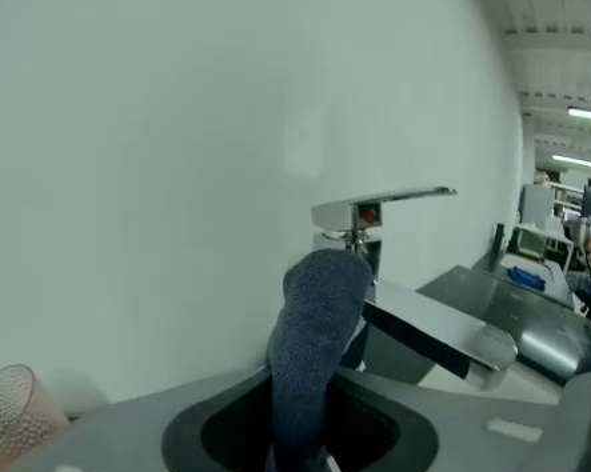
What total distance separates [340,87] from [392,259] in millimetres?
255

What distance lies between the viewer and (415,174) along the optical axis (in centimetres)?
31.5

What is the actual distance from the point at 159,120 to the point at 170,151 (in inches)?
0.98

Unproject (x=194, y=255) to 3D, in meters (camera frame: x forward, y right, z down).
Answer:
(0.151, -0.082, 0.014)

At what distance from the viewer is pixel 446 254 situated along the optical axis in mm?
457

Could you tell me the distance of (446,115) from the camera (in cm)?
37.0

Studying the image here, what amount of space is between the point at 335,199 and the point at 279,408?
203 millimetres

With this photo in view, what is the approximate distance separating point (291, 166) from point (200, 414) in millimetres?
194

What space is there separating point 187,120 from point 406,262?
37.0cm

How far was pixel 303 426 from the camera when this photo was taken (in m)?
0.069

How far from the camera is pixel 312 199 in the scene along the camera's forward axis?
21.0 centimetres

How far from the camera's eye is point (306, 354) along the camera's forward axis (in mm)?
79

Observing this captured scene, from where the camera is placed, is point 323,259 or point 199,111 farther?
point 199,111

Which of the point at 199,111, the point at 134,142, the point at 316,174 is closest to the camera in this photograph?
the point at 134,142

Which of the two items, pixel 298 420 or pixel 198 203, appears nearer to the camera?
pixel 298 420

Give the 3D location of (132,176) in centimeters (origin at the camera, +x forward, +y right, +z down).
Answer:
(12.0, -11.4, -4.6)

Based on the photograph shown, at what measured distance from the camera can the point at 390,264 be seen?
12.12 inches

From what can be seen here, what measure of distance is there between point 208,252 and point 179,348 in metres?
0.093

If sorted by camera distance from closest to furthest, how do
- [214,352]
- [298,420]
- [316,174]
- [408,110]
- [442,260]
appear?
[298,420]
[214,352]
[316,174]
[408,110]
[442,260]

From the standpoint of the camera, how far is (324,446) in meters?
0.072

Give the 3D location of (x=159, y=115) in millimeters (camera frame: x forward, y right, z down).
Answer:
(124, -97, -92)

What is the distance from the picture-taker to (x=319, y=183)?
21.2 cm
